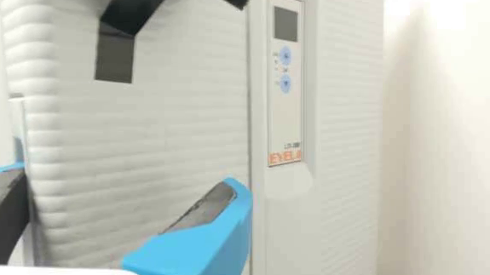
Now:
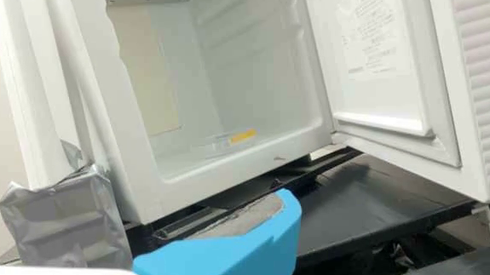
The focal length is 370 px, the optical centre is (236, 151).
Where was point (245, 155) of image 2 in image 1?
out of view
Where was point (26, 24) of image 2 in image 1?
out of view
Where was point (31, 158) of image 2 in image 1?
out of view
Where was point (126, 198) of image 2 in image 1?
out of view
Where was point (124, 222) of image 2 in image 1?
out of view
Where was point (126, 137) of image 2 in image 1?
out of view
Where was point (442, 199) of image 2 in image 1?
out of view
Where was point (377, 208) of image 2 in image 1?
out of view
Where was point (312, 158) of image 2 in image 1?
out of view
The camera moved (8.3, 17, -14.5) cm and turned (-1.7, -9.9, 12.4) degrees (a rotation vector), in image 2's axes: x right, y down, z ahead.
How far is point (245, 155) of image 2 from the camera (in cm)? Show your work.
In image 1: out of view, so can't triangulate
Estimated depth ≈ 41.5 cm
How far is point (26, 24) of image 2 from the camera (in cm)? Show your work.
In image 1: out of view, so can't triangulate
Estimated depth ≈ 38.8 cm
